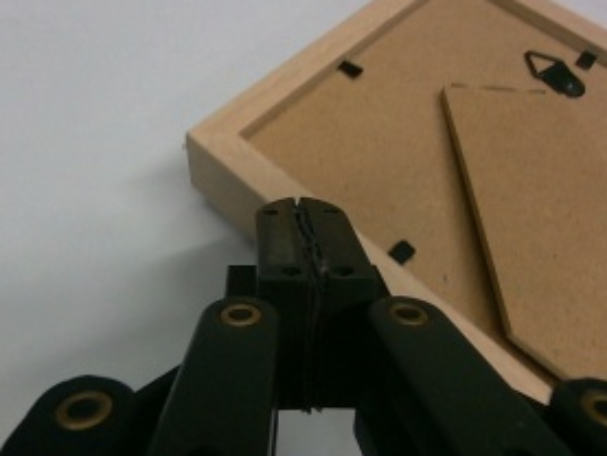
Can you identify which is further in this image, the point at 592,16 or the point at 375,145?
the point at 592,16

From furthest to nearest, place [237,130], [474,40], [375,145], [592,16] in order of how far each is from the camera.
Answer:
[592,16], [474,40], [375,145], [237,130]

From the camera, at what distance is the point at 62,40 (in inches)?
6.38

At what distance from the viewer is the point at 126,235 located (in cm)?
13.0

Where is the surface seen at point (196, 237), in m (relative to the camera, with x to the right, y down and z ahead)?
(-0.031, 0.003, 0.133)

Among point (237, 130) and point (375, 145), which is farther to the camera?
point (375, 145)

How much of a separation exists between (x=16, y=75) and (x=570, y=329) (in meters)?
0.18

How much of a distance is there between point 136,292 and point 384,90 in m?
0.09

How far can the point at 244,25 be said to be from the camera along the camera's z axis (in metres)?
0.18

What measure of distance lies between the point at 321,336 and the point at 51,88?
13.3 cm

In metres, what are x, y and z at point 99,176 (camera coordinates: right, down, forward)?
(-0.062, -0.016, 0.138)

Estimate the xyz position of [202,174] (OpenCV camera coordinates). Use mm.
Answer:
(-26, -14, 120)

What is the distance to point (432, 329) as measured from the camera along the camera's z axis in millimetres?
69

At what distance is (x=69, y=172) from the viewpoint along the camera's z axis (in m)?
0.14

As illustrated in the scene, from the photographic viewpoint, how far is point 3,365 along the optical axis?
109 mm

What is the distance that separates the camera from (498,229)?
12.5cm

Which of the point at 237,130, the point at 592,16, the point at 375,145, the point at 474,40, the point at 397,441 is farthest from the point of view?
the point at 592,16

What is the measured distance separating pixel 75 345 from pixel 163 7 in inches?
5.14

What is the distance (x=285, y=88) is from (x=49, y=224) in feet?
0.25

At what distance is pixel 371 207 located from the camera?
4.95 inches

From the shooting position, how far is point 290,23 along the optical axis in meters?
0.18

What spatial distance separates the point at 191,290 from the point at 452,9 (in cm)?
12.7
